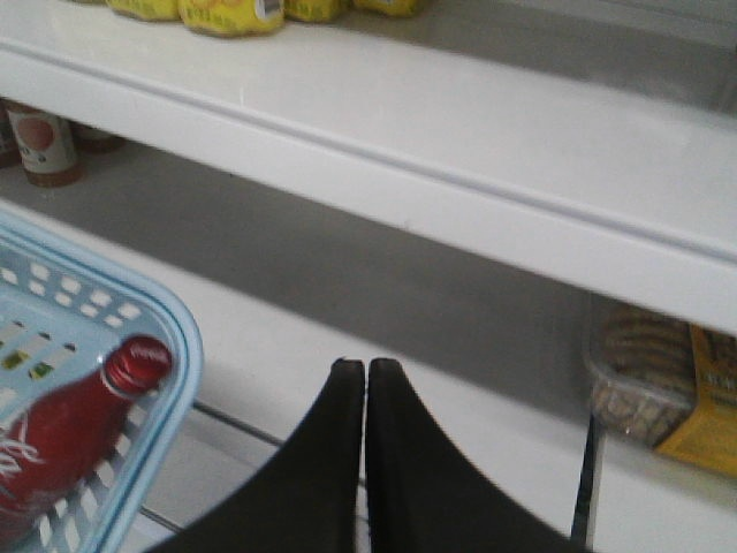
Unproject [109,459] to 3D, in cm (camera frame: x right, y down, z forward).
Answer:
(-14.1, 10.9, 30.9)

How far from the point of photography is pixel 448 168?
275mm

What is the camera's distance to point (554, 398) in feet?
1.82

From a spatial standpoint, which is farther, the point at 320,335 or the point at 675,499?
the point at 320,335

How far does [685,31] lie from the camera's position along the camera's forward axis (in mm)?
514

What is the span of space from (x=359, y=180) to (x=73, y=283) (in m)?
0.21

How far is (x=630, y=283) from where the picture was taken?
256 mm

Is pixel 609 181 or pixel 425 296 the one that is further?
pixel 425 296

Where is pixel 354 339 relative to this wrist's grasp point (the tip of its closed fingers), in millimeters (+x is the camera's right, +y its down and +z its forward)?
(-17, 55, 470)

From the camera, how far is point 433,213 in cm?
28.1

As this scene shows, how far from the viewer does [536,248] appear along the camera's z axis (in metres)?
0.27

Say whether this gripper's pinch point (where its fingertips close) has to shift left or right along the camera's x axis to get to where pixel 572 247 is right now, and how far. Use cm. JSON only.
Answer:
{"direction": "right", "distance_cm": 9.2}

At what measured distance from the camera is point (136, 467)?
28.7 cm

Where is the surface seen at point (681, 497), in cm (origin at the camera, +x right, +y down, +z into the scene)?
(26.0, 20.2, 48.1)

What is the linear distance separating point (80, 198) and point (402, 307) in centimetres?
44.2

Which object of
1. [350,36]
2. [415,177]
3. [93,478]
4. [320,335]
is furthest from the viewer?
[320,335]

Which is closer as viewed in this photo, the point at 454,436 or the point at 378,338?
the point at 454,436

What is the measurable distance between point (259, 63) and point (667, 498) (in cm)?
46.8

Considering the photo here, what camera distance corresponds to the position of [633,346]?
1.640 ft

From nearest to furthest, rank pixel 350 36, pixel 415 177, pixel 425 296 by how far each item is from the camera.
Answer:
1. pixel 415 177
2. pixel 350 36
3. pixel 425 296

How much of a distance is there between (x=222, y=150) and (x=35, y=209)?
1.678ft

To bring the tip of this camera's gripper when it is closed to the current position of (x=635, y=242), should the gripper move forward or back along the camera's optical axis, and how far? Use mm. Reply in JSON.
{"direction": "forward", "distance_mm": 128}

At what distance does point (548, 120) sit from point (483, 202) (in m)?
0.10

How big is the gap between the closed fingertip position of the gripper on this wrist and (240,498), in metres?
0.05

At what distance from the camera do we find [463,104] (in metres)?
0.34

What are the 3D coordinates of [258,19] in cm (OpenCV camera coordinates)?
(-7.6, -16.1, 38.7)

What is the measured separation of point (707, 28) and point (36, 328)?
598 millimetres
